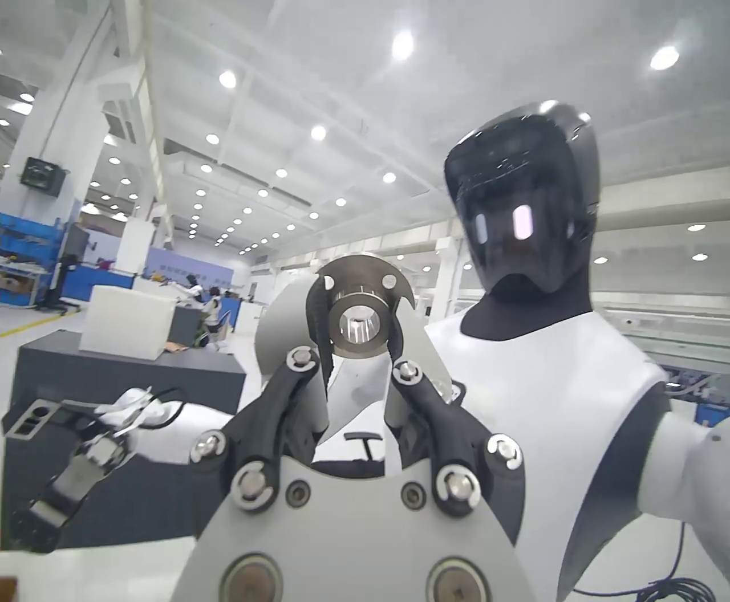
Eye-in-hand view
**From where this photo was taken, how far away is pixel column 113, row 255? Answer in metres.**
6.02m

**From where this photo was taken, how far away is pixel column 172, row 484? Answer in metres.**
1.02m

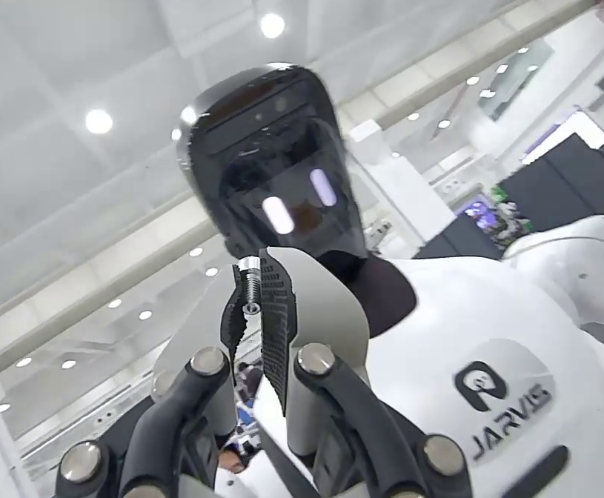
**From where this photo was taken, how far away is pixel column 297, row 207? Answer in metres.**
0.34m

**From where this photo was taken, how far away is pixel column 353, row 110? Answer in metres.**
5.24m

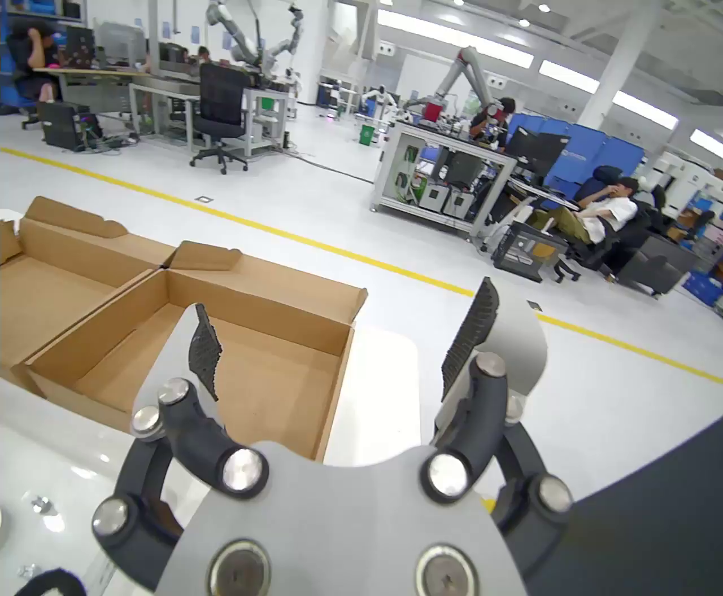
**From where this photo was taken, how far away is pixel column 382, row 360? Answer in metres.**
0.46m

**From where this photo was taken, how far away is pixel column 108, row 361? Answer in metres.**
0.35m

